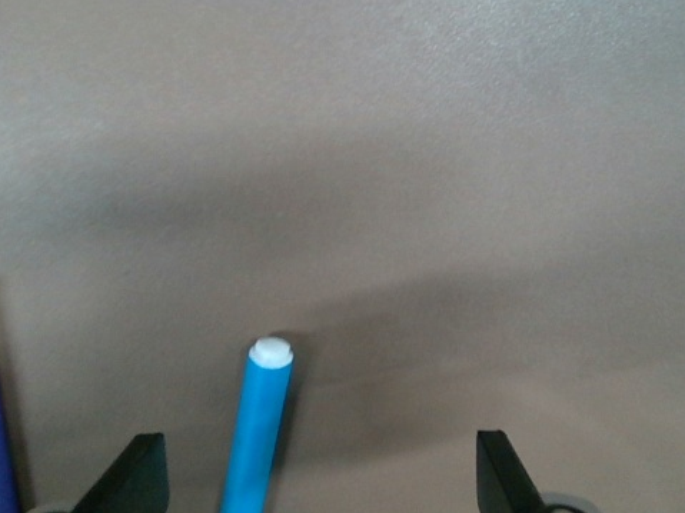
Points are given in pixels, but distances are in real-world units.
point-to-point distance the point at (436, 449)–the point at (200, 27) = 7 in
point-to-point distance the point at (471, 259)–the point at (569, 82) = 3 in
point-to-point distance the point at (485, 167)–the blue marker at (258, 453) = 5 in
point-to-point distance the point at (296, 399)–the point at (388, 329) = 2 in
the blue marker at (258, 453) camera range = 8 in
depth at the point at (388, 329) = 8 in
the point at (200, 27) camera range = 7 in
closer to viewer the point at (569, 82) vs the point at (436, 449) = the point at (569, 82)
